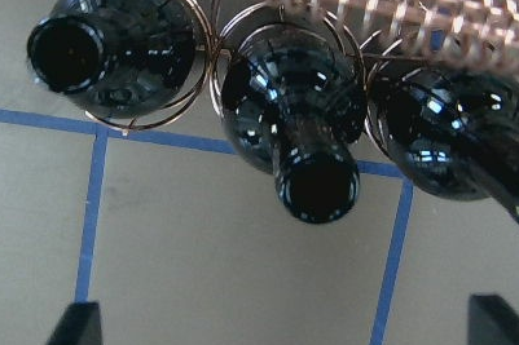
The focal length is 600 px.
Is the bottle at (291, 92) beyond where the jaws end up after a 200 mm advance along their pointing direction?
no
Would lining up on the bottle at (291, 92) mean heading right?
yes
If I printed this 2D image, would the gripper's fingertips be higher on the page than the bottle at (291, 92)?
no
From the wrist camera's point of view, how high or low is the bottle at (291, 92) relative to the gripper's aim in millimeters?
up: 49
